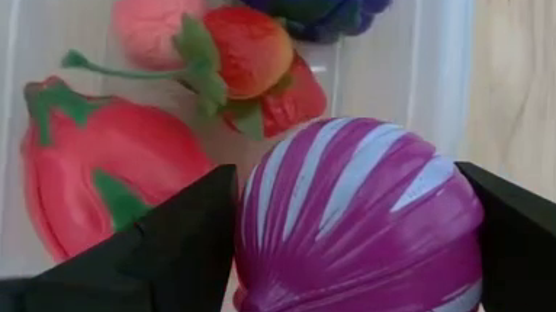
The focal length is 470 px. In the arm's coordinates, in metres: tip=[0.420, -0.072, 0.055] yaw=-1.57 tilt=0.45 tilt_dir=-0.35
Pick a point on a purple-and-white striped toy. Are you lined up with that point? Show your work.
Purple-and-white striped toy: pixel (362, 211)
Spot straight below the gripper: (343, 184)
Error right in the image ≈ -0.005 m (measured in the arm's xy plane; from this camera angle, the point appears right of the landing spot)
Error up in the image ≈ -0.001 m
Image right, in the arm's axes = (cos(yaw), sin(yaw)) = (cos(-1.57), sin(-1.57)) = (0.001, -1.000)
Image up, in the arm's axes = (-sin(yaw), cos(yaw)) = (1.000, 0.001)
Move = error right × image right + error up × image up = -0.005 × (0.001, -1.000) + (-0.001) × (1.000, 0.001) = (-0.001, 0.005) m
Goal = tip + move = (0.420, -0.072) + (-0.001, 0.005) = (0.419, -0.067) m
Distance to move = √((-0.001)² + 0.005²) = 0.005 m
Lined up (within 0.02 m)? 0.005 < 0.02, so yes
